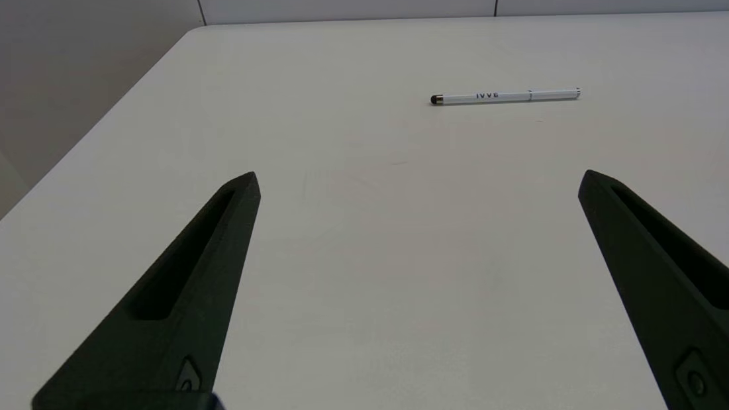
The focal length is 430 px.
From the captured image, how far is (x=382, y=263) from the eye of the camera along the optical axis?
258 millimetres

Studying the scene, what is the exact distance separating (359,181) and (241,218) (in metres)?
0.22

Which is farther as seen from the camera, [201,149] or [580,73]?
[580,73]

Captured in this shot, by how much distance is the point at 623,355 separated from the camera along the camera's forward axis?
0.20 metres

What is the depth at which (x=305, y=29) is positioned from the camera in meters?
0.58

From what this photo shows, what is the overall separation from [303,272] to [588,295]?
0.16 meters

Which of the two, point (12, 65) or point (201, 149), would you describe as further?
point (12, 65)

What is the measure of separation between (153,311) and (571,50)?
52.3 centimetres

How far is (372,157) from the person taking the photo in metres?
0.34

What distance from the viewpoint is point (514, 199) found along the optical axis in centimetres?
29.1

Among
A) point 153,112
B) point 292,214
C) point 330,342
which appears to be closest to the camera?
point 330,342

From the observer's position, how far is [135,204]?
0.32 meters

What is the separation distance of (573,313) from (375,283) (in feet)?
0.36

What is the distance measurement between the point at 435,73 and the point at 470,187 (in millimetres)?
195

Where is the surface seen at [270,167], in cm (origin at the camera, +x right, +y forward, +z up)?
(-7.3, 34.2, 2.9)

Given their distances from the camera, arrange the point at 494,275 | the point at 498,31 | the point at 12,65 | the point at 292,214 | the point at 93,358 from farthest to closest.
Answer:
the point at 12,65
the point at 498,31
the point at 292,214
the point at 494,275
the point at 93,358

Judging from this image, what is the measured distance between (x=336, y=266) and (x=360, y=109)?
19.1cm

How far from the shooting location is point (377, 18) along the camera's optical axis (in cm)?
58.9

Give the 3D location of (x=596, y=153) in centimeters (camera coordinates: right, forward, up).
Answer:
(18.4, 32.5, 4.1)

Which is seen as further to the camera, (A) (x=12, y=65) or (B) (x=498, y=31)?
(A) (x=12, y=65)

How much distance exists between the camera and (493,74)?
441 mm

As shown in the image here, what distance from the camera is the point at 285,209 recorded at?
0.30 m

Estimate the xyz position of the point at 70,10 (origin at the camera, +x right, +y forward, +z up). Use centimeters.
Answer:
(-39.4, 59.6, 26.1)
